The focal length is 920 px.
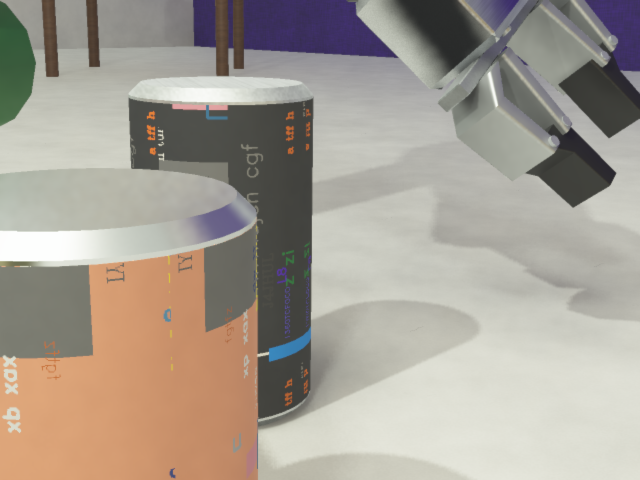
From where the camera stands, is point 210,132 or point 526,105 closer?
point 210,132

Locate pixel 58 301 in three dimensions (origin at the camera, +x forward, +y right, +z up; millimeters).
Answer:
(156, -44, -10)

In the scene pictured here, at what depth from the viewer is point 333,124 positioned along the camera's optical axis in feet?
4.080

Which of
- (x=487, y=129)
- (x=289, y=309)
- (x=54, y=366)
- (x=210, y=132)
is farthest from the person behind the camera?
(x=487, y=129)

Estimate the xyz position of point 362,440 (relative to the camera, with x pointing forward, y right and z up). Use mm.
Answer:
(326, 15, -71)

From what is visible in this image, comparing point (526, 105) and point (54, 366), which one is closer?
point (54, 366)

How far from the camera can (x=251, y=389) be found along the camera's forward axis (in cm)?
19.1

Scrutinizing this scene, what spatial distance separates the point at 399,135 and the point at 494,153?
775 millimetres

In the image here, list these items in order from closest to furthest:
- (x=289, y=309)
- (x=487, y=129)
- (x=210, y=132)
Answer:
(x=210, y=132)
(x=289, y=309)
(x=487, y=129)

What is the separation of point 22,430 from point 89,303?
2.6 cm

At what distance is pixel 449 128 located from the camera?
1216 mm

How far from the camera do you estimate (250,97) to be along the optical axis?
0.996 feet

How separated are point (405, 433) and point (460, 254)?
0.262m

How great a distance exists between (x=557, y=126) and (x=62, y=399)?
0.264 metres

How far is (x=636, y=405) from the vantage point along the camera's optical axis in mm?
358

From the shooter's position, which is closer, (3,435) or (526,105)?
(3,435)

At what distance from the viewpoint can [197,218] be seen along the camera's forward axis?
0.170 metres

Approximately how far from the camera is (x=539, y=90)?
1.217 ft

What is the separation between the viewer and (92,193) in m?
0.190

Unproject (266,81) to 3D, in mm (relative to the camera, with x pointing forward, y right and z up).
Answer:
(337, -20, 58)

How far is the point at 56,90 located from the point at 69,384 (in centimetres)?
164.0

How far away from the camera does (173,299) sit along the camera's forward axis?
0.164m

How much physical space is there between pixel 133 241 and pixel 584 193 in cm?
26.5
